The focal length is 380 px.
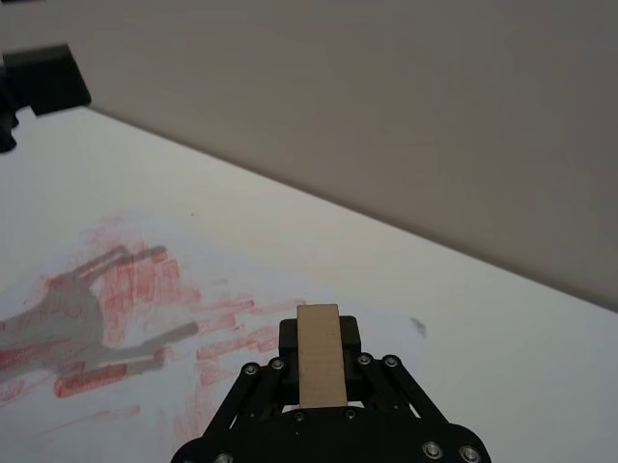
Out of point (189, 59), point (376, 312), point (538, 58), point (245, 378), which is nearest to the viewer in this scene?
point (245, 378)

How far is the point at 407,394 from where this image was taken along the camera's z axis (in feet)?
0.413

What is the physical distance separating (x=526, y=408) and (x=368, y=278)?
13.3 cm

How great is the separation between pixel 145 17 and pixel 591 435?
1.563 ft

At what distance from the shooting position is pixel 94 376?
23.1cm

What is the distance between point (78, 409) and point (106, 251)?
0.407 feet

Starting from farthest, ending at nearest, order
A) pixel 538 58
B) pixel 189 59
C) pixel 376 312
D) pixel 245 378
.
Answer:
pixel 189 59, pixel 376 312, pixel 538 58, pixel 245 378

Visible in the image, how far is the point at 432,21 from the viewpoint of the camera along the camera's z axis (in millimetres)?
238

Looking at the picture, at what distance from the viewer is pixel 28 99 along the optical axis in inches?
5.49

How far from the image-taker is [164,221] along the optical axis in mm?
328

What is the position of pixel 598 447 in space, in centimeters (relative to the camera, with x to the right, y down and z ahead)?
(17.0, 12.8, 22.3)

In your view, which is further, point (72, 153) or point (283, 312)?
point (72, 153)

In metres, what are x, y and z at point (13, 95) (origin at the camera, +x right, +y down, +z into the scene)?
(-0.108, -0.050, 0.136)

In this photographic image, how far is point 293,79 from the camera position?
315 millimetres

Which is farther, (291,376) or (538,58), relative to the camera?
(538,58)

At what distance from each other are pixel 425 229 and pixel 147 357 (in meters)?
0.245

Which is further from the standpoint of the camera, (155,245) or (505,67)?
(155,245)

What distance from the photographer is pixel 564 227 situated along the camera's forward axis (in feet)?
0.918

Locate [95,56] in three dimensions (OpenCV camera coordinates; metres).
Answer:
(-0.241, -0.196, 0.420)

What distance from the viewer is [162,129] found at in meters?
0.434

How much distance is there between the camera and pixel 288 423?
0.352 ft

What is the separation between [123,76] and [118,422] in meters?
0.362

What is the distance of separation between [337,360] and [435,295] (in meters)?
0.173
